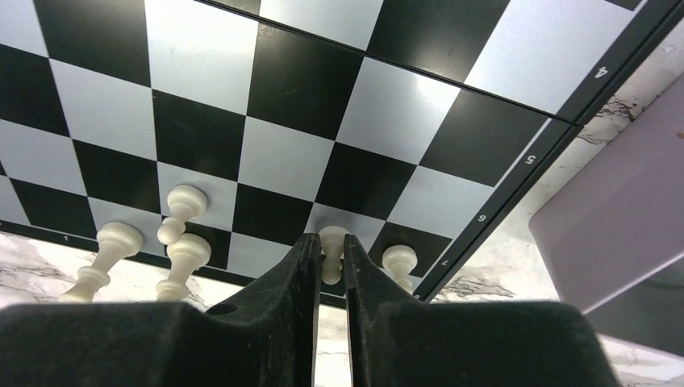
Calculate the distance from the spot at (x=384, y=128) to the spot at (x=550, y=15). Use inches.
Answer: It comes to 2.2 in.
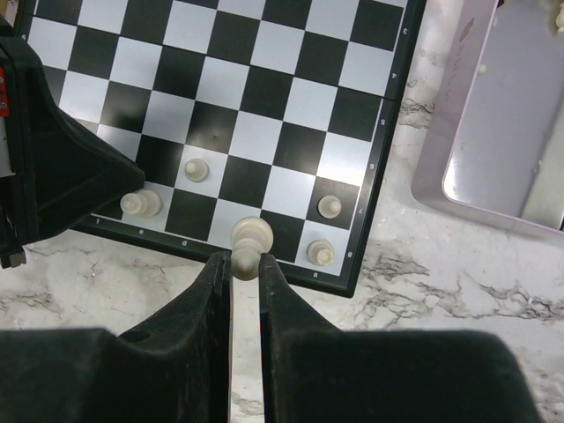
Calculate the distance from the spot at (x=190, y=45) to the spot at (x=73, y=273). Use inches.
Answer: It comes to 7.5 in.
